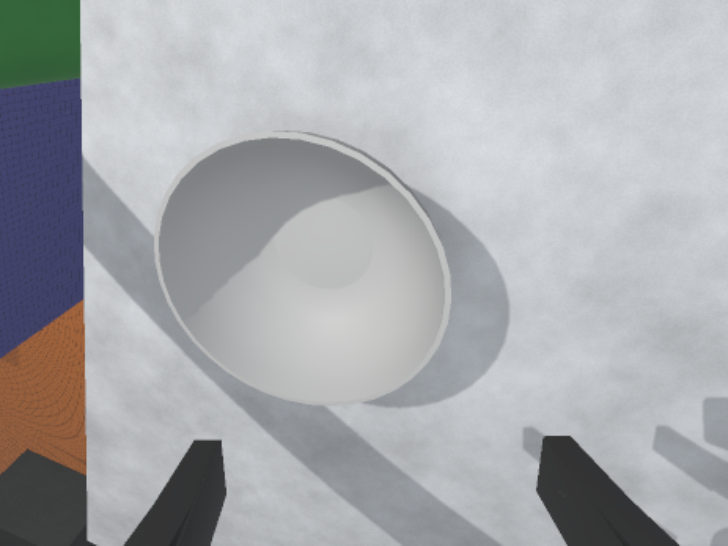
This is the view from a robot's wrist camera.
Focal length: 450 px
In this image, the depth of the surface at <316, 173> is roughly 264 millimetres.
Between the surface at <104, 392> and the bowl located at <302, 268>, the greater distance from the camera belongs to the surface at <104, 392>.
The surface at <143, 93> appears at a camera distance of 270 millimetres.
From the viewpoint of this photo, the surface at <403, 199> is 237 millimetres away.
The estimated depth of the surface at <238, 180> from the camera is 259 millimetres.
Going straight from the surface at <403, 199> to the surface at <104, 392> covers 360 millimetres.
